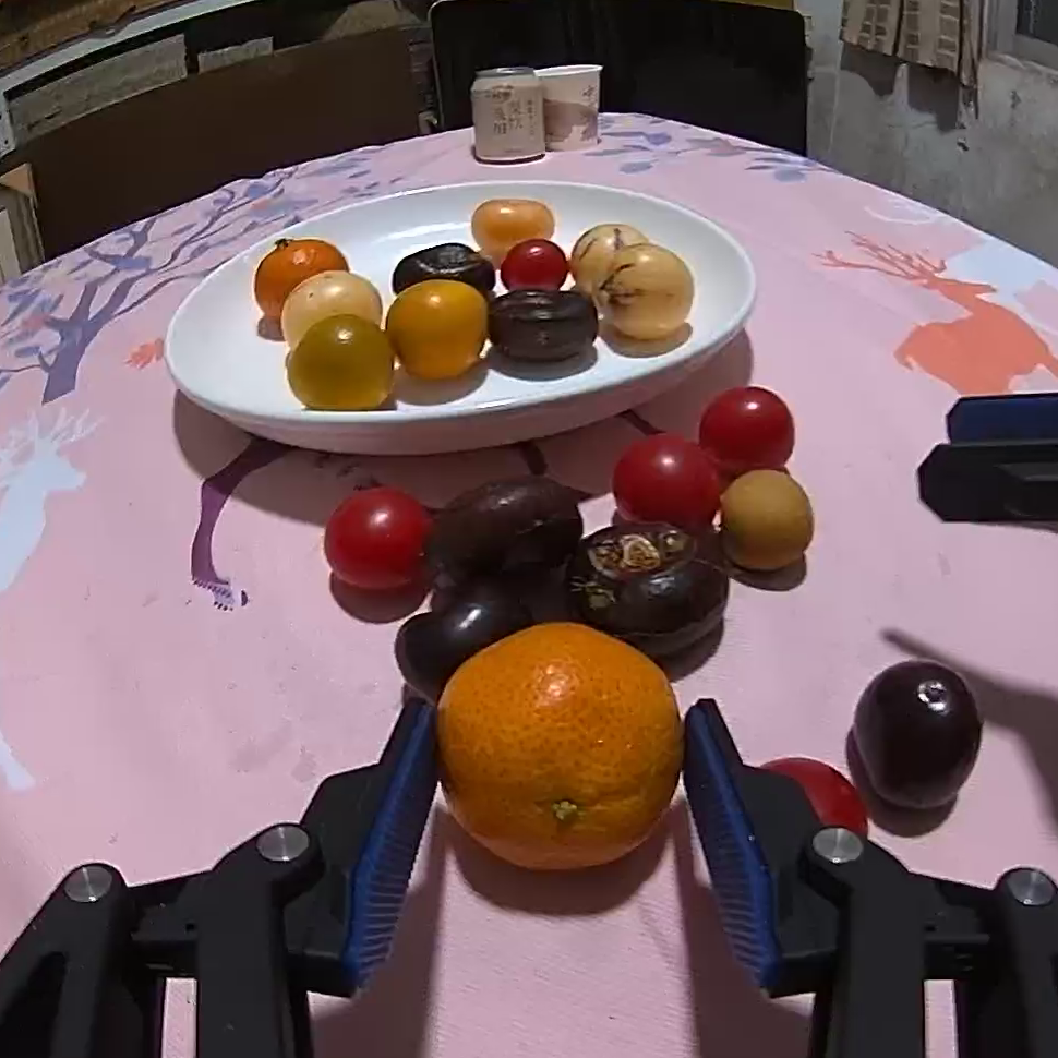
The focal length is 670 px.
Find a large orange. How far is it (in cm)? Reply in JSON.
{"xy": [558, 732], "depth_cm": 10.6}
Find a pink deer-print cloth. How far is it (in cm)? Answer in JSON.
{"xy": [92, 644], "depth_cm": 16.9}
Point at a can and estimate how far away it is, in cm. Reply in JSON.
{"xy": [511, 92], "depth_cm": 49.3}
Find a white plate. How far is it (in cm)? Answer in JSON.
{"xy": [226, 368], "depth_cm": 25.5}
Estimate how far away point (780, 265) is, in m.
0.345
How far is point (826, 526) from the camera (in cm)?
19.7
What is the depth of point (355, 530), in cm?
17.1
